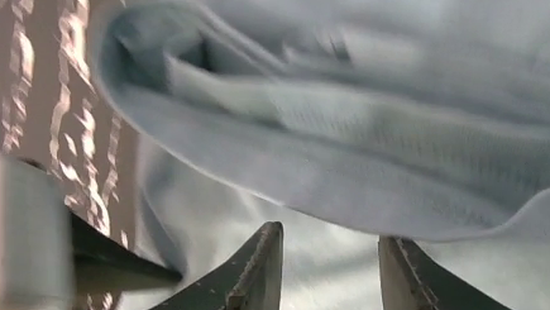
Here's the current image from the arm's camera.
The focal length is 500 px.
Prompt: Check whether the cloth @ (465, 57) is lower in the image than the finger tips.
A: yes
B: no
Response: B

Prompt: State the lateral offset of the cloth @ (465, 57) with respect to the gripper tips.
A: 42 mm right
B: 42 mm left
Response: A

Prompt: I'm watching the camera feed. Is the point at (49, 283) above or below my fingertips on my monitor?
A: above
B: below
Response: B

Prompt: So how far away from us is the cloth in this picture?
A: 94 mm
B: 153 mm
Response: B

